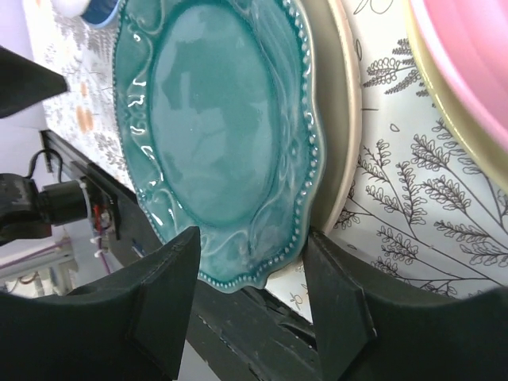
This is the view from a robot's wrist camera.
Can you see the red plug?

no

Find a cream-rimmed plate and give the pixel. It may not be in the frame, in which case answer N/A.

(340, 143)

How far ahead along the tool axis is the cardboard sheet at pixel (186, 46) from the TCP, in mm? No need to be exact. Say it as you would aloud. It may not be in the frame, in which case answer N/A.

N/A

